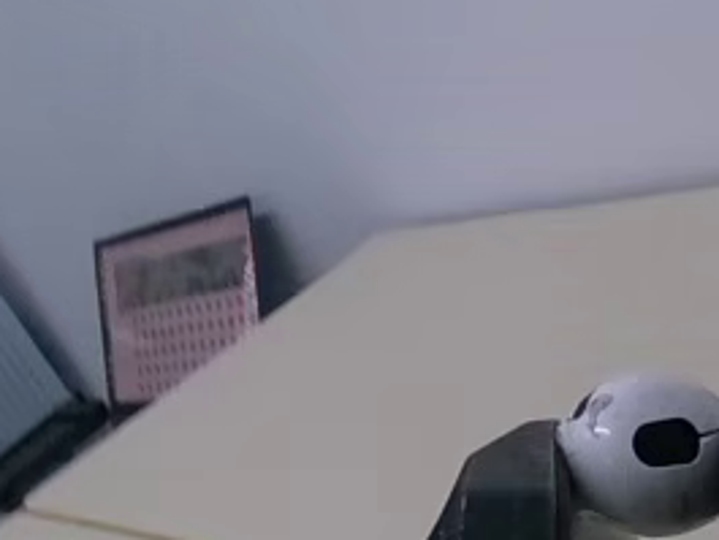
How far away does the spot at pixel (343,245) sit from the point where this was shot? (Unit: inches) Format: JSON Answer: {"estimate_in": 37.8}
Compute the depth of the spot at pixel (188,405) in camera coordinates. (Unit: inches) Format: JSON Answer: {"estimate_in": 30.5}
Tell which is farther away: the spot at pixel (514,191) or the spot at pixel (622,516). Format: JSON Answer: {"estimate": "spot at pixel (514,191)"}
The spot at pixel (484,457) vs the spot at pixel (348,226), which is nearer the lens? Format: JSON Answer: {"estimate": "spot at pixel (484,457)"}
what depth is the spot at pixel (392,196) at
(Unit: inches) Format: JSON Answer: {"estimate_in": 35.3}
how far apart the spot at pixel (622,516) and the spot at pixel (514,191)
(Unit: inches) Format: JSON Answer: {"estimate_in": 28.8}
